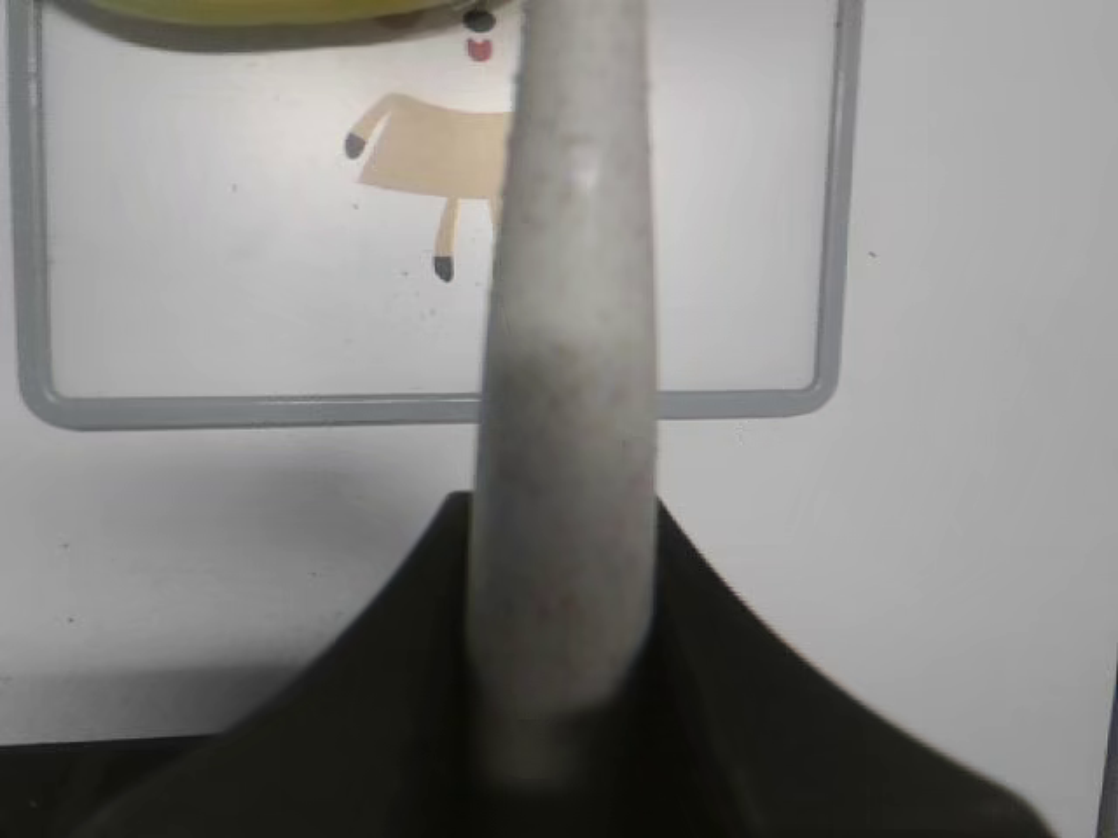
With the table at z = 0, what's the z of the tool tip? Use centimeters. The drop is 12.4 cm.
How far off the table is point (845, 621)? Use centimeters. It's 0.0 cm up.
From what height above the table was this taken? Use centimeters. It's 23.9 cm up.
